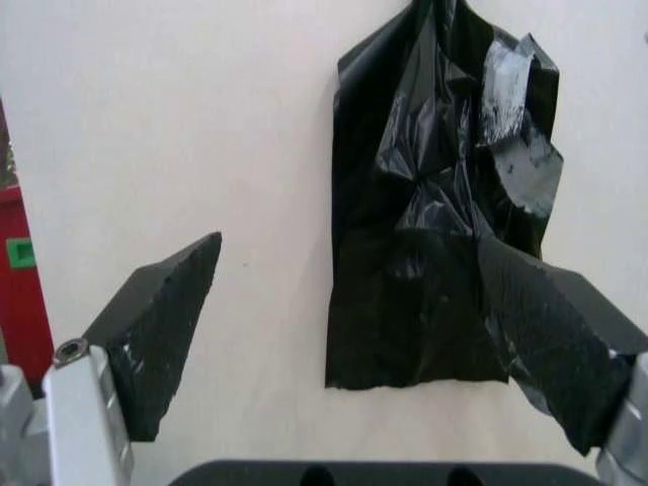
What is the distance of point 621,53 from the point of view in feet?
1.655

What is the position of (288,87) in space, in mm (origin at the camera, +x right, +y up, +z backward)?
(-48, 159, -441)

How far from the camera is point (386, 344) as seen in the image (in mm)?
503

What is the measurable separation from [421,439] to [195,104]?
0.550m

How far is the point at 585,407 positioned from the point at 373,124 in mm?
388

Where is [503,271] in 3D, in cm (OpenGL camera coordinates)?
(5.9, -0.7, -10.8)

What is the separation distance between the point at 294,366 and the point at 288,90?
1.016 ft

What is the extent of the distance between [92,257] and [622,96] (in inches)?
31.96

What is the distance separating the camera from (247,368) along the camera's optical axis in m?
0.508

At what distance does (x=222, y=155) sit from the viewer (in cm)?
44.4

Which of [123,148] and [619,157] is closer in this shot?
[123,148]

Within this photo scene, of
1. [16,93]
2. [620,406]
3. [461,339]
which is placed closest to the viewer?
[620,406]

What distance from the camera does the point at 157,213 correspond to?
0.445m

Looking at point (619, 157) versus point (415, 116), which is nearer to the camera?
point (415, 116)

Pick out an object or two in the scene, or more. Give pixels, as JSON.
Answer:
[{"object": "pack", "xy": [425, 254]}]

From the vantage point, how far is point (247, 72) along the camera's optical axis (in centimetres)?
42.9

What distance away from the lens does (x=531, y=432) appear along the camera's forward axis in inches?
24.59

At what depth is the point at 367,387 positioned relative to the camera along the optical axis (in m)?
0.531
